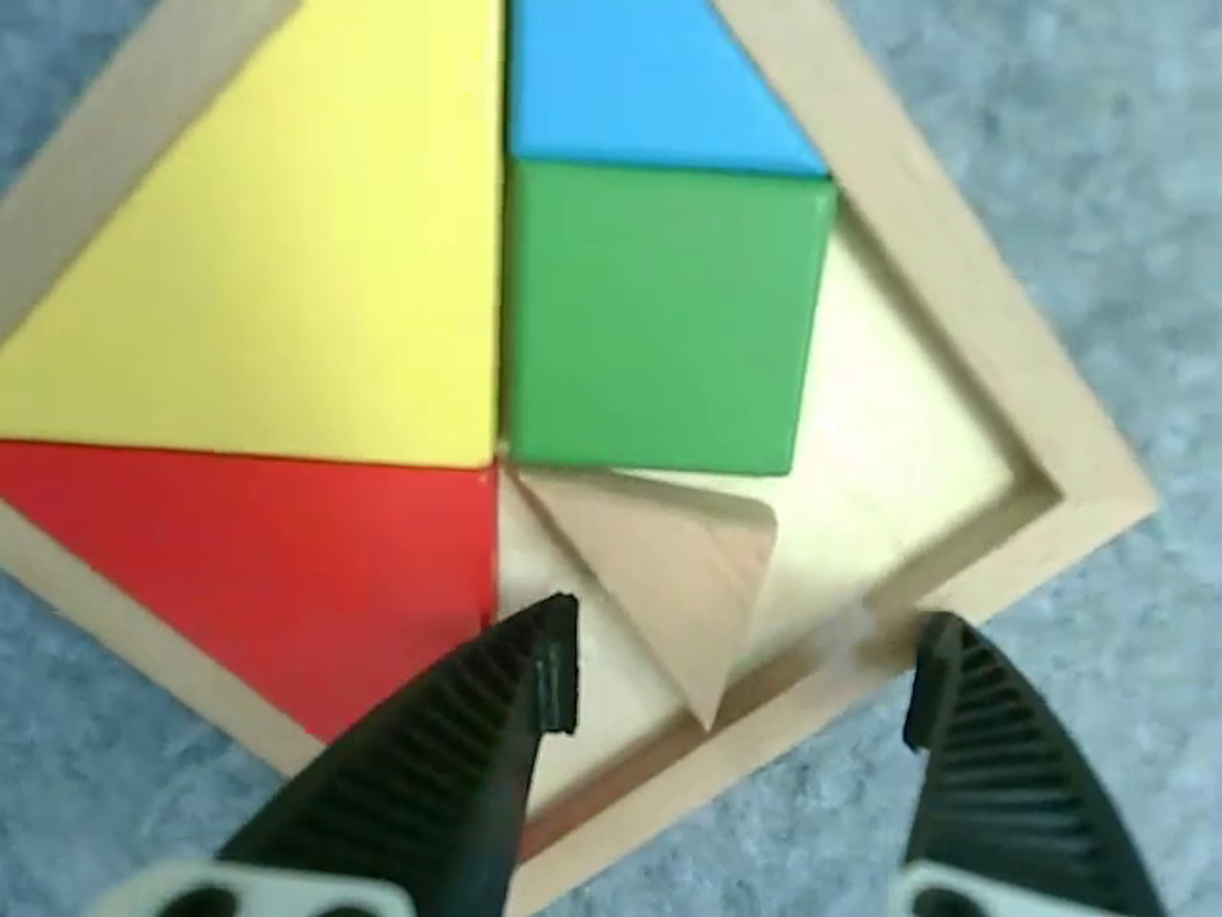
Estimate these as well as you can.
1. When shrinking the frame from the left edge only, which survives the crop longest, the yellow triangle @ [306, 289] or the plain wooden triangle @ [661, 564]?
the plain wooden triangle
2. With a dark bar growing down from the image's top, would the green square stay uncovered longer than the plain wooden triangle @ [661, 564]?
no
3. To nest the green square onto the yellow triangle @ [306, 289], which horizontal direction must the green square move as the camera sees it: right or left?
left
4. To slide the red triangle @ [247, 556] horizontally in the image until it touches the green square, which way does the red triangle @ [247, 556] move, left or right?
right
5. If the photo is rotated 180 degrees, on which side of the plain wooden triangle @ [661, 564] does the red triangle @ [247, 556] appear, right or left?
right
